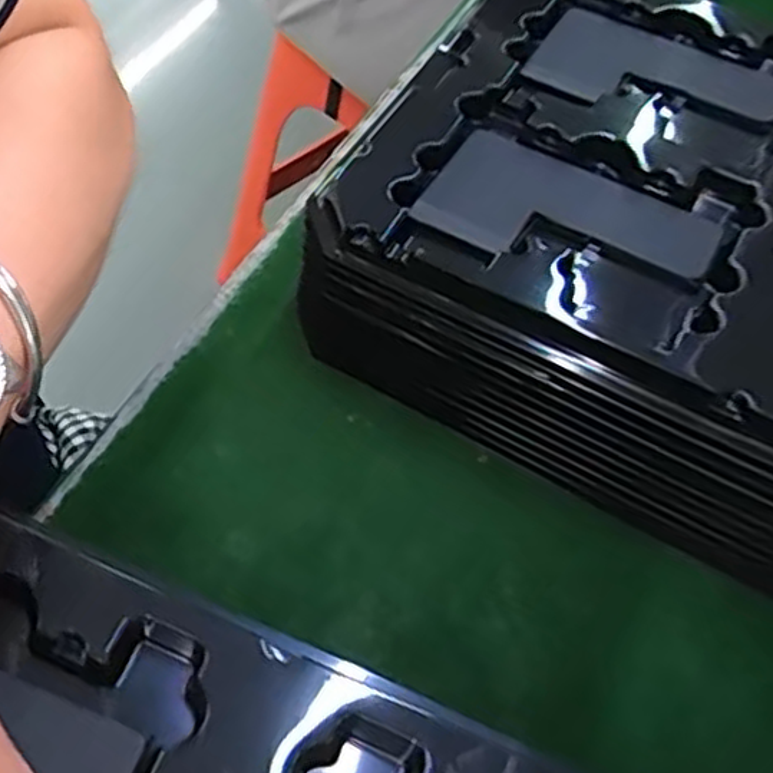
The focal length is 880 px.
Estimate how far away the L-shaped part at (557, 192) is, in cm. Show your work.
Endpoints: (440, 172), (702, 277)
Physical size ≈ 9.9 cm
Size in pixels = √((702 - 440)² + (277 - 172)²) = 282 px
Distance = focal length × physical size / size in pixels = 880 × 9.9 / 282 = 30.9 cm
